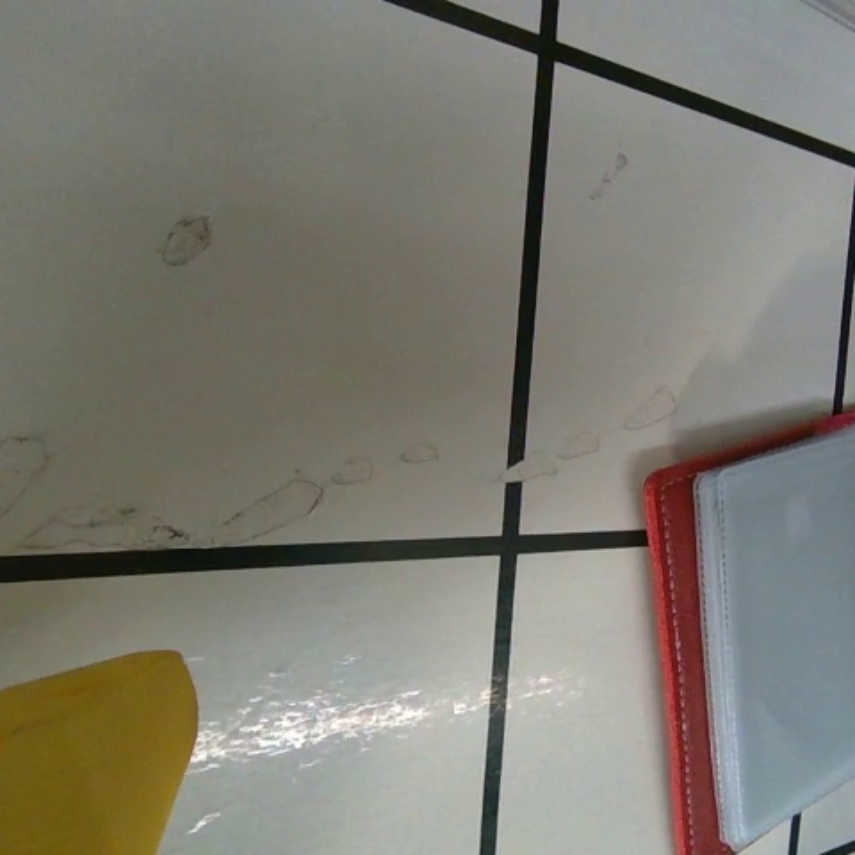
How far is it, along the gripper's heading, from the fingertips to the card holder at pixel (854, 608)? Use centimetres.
About 7.9 centimetres
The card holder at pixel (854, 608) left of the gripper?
No
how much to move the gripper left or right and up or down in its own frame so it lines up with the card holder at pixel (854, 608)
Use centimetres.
Right: 8.5 centimetres and down: 5.3 centimetres
